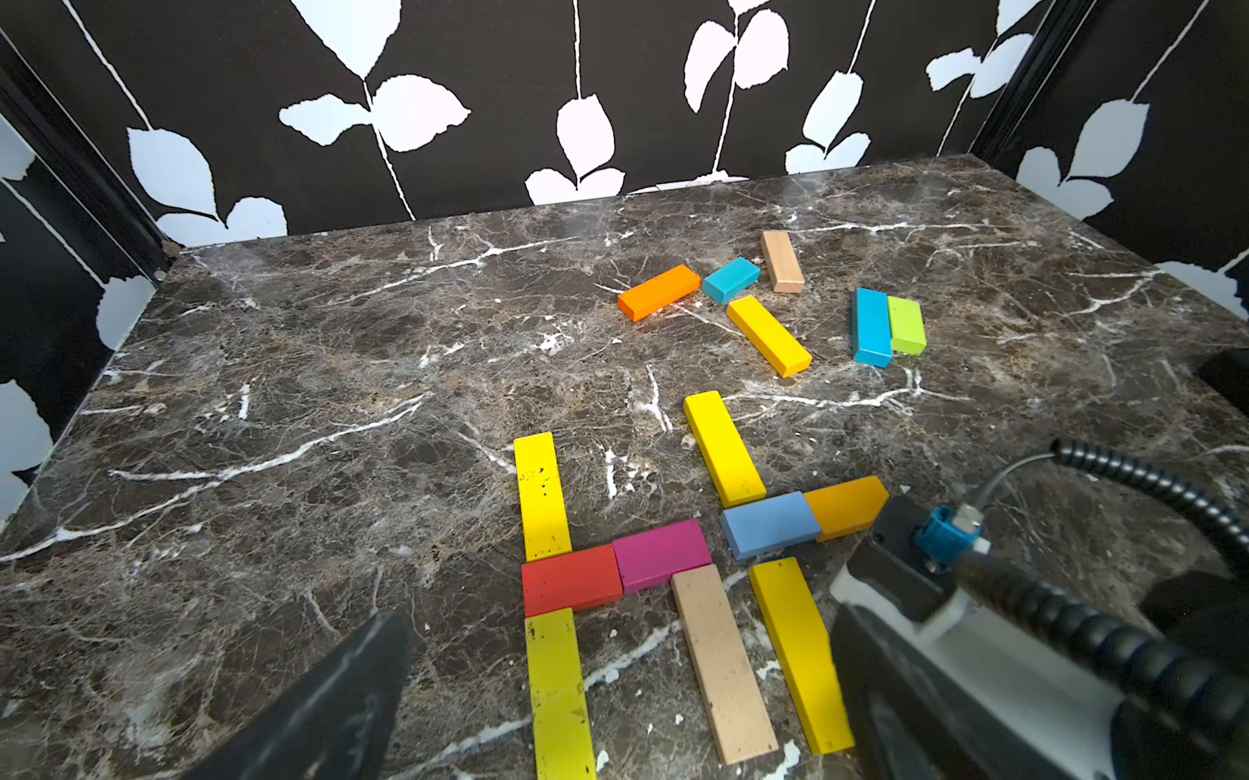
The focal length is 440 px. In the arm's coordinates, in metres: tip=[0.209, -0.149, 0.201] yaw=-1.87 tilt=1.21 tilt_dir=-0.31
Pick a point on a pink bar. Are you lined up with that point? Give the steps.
Pink bar: pixel (665, 550)
Spot straight below the gripper: (605, 730)
Offset right in the picture ~ 0.038 m
Offset up in the picture ~ 0.086 m
Picture right, in the arm's axes = (cos(yaw), sin(yaw)) = (cos(-1.87), sin(-1.87)) = (-0.295, -0.956)
Picture up, in the arm's axes = (-sin(yaw), cos(yaw)) = (0.956, -0.295)
Move = offset right * picture right + offset up * picture up = 0.038 * (-0.295, -0.956) + 0.086 * (0.956, -0.295) = (0.071, -0.062) m
Goal = tip + move = (0.209, -0.149) + (0.071, -0.062) = (0.280, -0.211) m
Length of the move = sqrt(0.071**2 + (-0.062)**2) = 0.094 m
Lined up (within 0.02 m)? 0.094 >= 0.02, so no
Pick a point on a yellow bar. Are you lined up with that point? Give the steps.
Yellow bar: pixel (735, 475)
Spot straight below the gripper: (605, 730)
Offset right in the picture ~ 0.093 m
Offset up in the picture ~ 0.139 m
Picture right, in the arm's axes = (cos(yaw), sin(yaw)) = (cos(-1.87), sin(-1.87)) = (-0.295, -0.956)
Picture up, in the arm's axes = (-sin(yaw), cos(yaw)) = (0.956, -0.295)
Move = offset right * picture right + offset up * picture up = 0.093 * (-0.295, -0.956) + 0.139 * (0.956, -0.295) = (0.105, -0.130) m
Goal = tip + move = (0.209, -0.149) + (0.105, -0.130) = (0.314, -0.279) m
Length of the move = sqrt(0.105**2 + (-0.130)**2) = 0.167 m
Lined up (within 0.02 m)? 0.167 >= 0.02, so no
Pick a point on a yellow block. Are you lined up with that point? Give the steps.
Yellow block: pixel (557, 691)
Spot straight below the gripper: (605, 730)
Offset right in the picture ~ -0.027 m
Offset up in the picture ~ 0.015 m
Picture right, in the arm's axes = (cos(yaw), sin(yaw)) = (cos(-1.87), sin(-1.87)) = (-0.295, -0.956)
Picture up, in the arm's axes = (-sin(yaw), cos(yaw)) = (0.956, -0.295)
Move = offset right * picture right + offset up * picture up = -0.027 * (-0.295, -0.956) + 0.015 * (0.956, -0.295) = (0.022, 0.021) m
Goal = tip + move = (0.209, -0.149) + (0.022, 0.021) = (0.231, -0.128) m
Length of the move = sqrt(0.022**2 + 0.021**2) = 0.030 m
Lined up (within 0.02 m)? 0.030 >= 0.02, so no
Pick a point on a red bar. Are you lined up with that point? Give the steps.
Red bar: pixel (574, 580)
Spot straight below the gripper: (605, 730)
Offset right in the picture ~ -0.019 m
Offset up in the picture ~ 0.069 m
Picture right, in the arm's axes = (cos(yaw), sin(yaw)) = (cos(-1.87), sin(-1.87)) = (-0.295, -0.956)
Picture up, in the arm's axes = (-sin(yaw), cos(yaw)) = (0.956, -0.295)
Move = offset right * picture right + offset up * picture up = -0.019 * (-0.295, -0.956) + 0.069 * (0.956, -0.295) = (0.072, -0.002) m
Goal = tip + move = (0.209, -0.149) + (0.072, -0.002) = (0.281, -0.151) m
Length of the move = sqrt(0.072**2 + (-0.002)**2) = 0.072 m
Lined up (within 0.02 m)? 0.072 >= 0.02, so no
